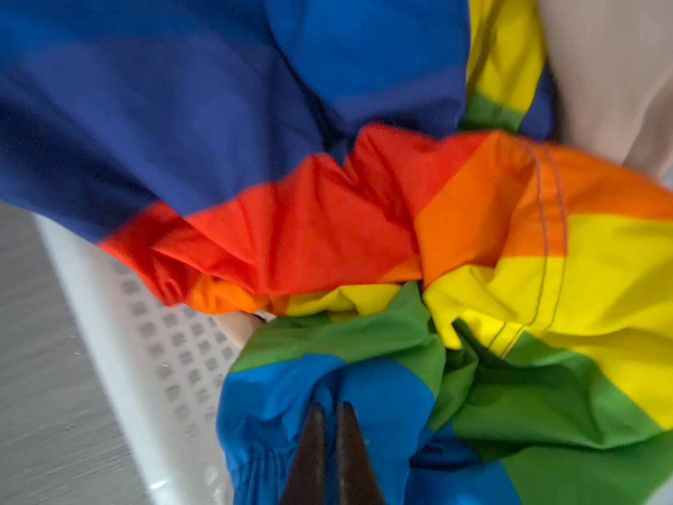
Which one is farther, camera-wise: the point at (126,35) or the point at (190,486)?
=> the point at (190,486)
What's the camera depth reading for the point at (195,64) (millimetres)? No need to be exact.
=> approximately 109 millimeters
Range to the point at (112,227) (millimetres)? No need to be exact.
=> approximately 123 millimeters
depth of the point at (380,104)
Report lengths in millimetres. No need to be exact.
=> approximately 128 millimeters
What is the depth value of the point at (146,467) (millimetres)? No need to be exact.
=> approximately 119 millimeters
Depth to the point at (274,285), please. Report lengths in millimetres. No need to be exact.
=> approximately 125 millimeters
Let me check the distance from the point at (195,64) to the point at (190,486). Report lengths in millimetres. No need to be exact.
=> approximately 166 millimeters
